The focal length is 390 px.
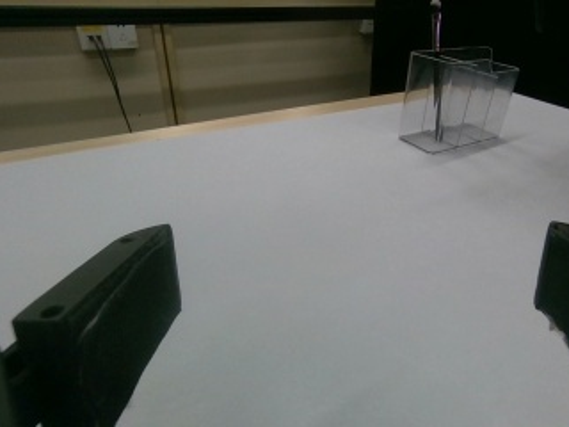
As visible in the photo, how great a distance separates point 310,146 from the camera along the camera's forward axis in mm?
438

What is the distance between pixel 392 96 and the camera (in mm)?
675

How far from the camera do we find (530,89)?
0.91 metres

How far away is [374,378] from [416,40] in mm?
1292

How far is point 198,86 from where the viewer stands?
1.55 m

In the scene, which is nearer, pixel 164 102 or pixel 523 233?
pixel 523 233

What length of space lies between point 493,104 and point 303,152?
23.1 cm

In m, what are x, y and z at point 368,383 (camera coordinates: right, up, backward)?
(0.042, -0.085, -0.189)

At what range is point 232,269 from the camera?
26.4 cm

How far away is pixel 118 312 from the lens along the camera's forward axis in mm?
70

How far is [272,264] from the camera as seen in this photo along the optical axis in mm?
268

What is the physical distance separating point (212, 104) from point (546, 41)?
1.19 metres

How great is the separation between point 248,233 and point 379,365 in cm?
14.2

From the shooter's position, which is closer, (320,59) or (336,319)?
(336,319)

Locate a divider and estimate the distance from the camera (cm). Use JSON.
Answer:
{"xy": [466, 95], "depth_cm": 40.0}

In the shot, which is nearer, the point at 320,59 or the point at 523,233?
the point at 523,233

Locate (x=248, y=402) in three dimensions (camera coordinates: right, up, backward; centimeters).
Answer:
(-1.7, -8.9, -18.2)

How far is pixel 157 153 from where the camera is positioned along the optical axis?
41.9 centimetres
